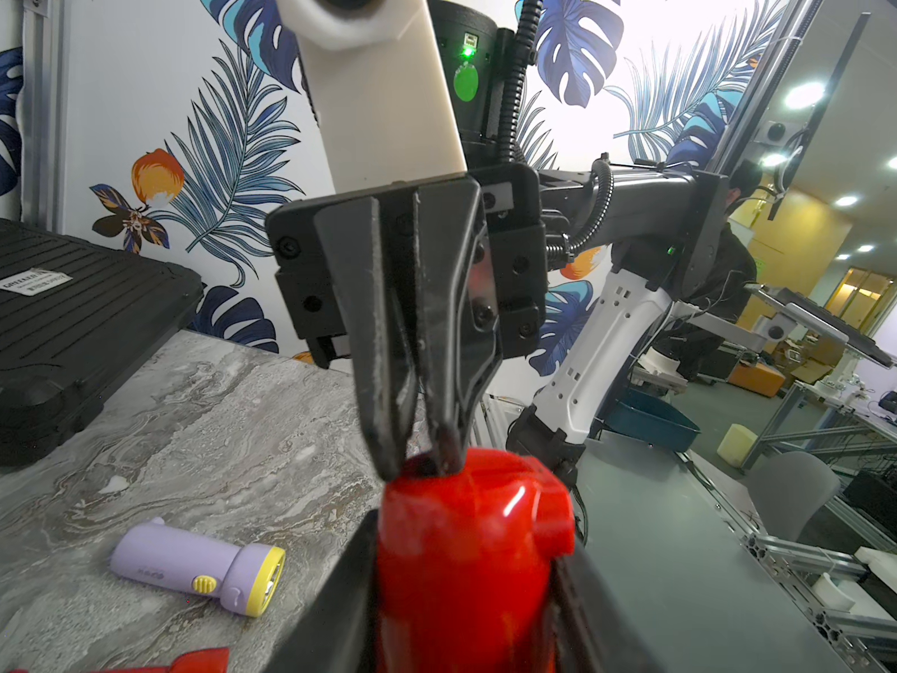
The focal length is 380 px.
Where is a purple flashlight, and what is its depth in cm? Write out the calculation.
Location: (168, 557)
Endpoints: (118, 545), (276, 584)
Apparent span = √((276 - 118)² + (584 - 545)²) = 163 px
Physical span ≈ 12.7 cm
Depth = focal length · physical span / apparent span = 380 · 12.7 / 163 = 29.6 cm
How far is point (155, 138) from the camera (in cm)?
56.0
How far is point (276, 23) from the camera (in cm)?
53.0
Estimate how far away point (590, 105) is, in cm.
60.3
